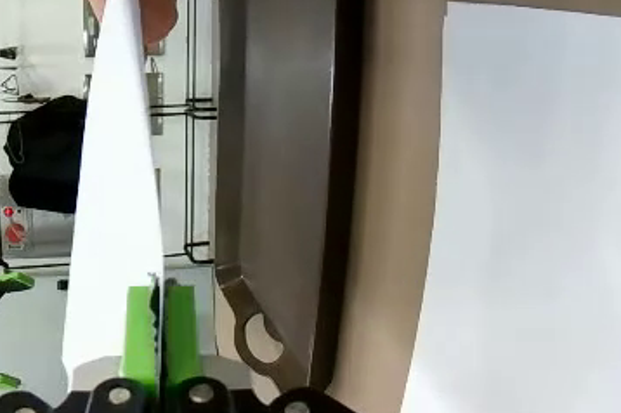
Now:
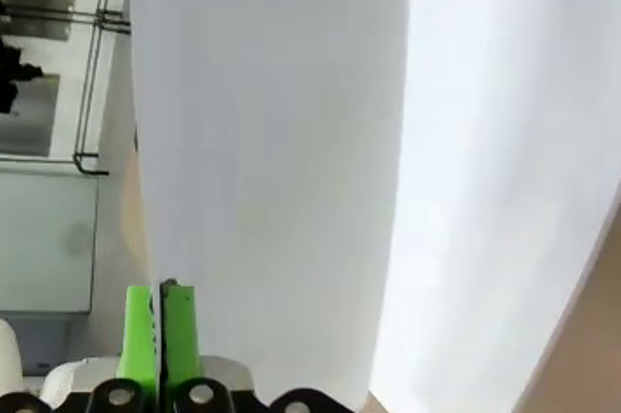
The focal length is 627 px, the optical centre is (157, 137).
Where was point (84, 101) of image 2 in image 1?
[187, 191]
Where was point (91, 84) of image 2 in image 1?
[191, 173]
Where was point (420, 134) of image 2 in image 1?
[504, 294]
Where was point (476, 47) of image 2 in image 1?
[559, 188]
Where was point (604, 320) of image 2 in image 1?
out of view
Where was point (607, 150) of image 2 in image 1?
out of view
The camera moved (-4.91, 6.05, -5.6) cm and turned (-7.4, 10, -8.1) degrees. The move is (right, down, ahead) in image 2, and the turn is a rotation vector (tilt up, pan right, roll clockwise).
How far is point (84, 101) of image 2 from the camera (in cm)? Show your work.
Same point in image 1: (187, 191)
Lens distortion: small
With the camera's turn undone = (187, 191) rotated by (7.4, -10, 8.1) degrees = (75, 106)
Parallax in x = 75 - 84 = -9 px, too small to triangulate
Depth by eye ≈ 453.1 cm
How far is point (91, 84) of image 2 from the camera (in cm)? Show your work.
Same point in image 1: (191, 173)
Lens distortion: small
With the camera's turn undone = (191, 173) rotated by (7.4, -10, 8.1) degrees = (82, 89)
Parallax in x = 82 - 91 = -9 px, too small to triangulate
Depth by eye ≈ 448.3 cm
